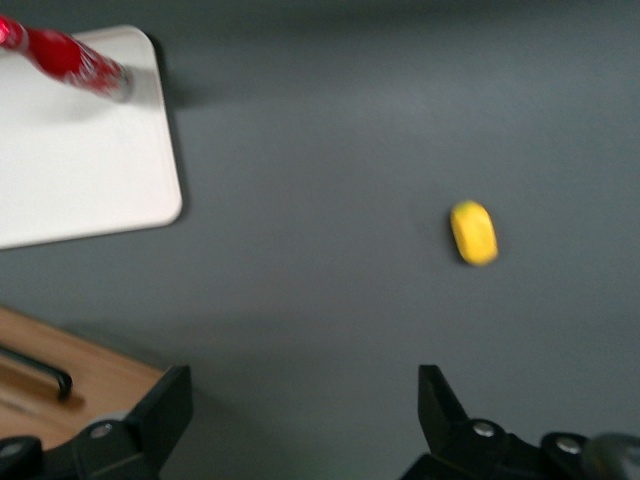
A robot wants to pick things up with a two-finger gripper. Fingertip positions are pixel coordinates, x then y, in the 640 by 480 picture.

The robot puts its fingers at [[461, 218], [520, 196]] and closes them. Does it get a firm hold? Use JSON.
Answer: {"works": false, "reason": "finger_hits_object"}

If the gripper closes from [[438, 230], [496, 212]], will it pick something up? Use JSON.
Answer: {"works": true}

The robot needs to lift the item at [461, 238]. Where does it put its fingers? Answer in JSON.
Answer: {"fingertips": [[447, 240], [493, 226]]}

